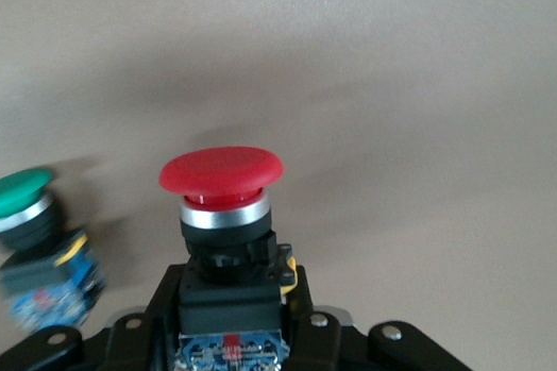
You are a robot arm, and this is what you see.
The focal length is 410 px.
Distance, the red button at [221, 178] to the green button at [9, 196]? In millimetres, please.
131
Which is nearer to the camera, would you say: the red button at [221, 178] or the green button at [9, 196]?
red button
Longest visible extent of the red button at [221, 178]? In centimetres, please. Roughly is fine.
4
